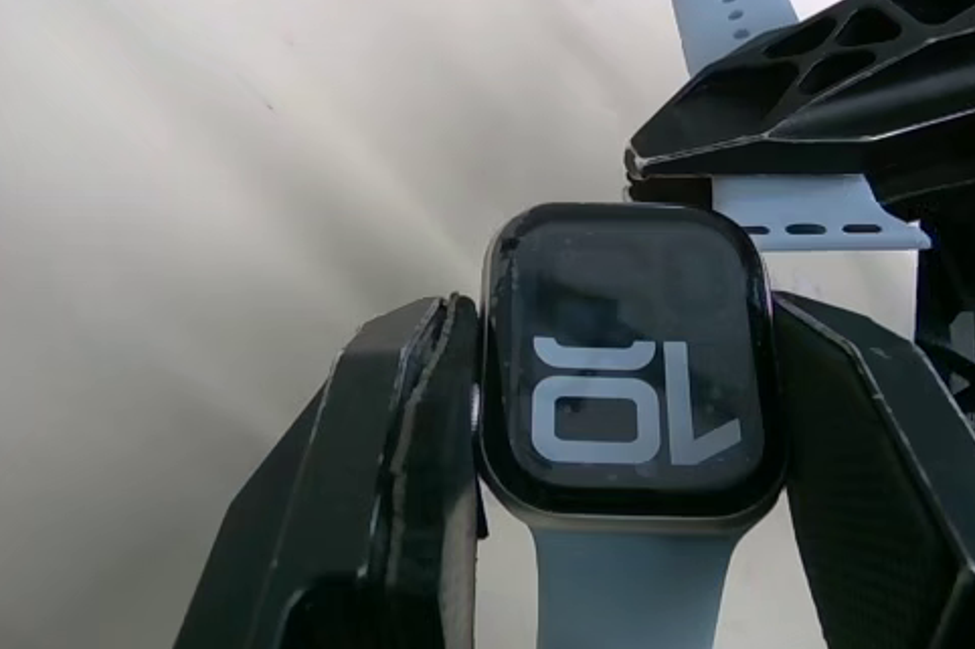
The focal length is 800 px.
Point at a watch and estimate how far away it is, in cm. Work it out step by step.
Position in the image: (630, 437)
Endpoints: (486, 478), (781, 478)
Size in pixels = 781 − 486 = 295 px
True size ≈ 3.1 cm
Depth = focal length × true size / size in pixels = 800 × 3.1 / 295 = 8.4 cm
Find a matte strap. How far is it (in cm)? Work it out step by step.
Position in the image: (626, 599)
Endpoints: (538, 640), (710, 644)
Size in pixels = √((710 − 538)² + (644 − 640)²) = 172 px
True size ≈ 1.9 cm
Depth = focal length × true size / size in pixels = 800 × 1.9 / 172 = 8.8 cm
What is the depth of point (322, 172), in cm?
14.9
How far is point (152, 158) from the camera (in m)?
0.13
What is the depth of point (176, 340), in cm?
12.1
